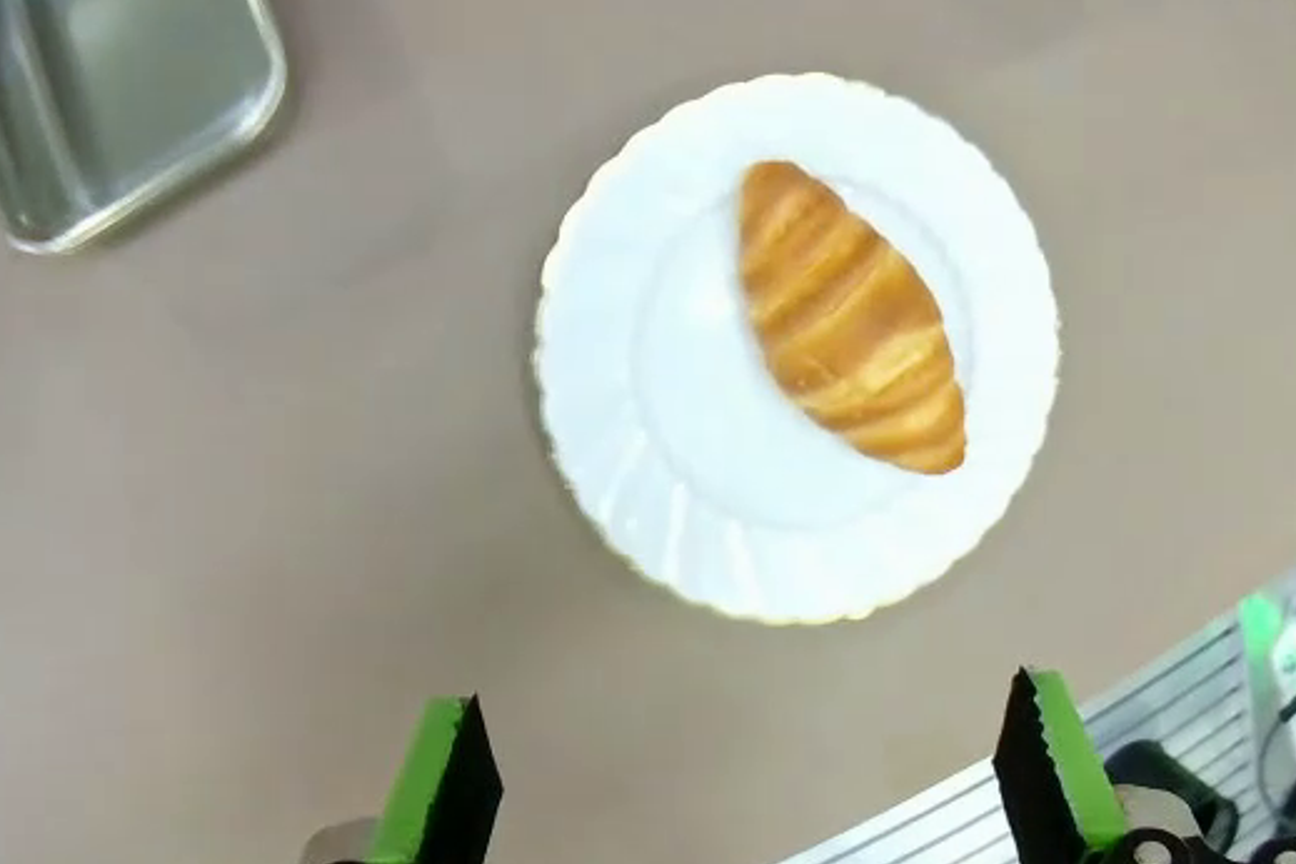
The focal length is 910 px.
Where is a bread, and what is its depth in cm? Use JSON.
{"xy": [850, 318], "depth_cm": 32.7}
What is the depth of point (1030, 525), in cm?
40.8
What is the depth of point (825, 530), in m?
0.38
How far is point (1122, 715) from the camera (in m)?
0.62
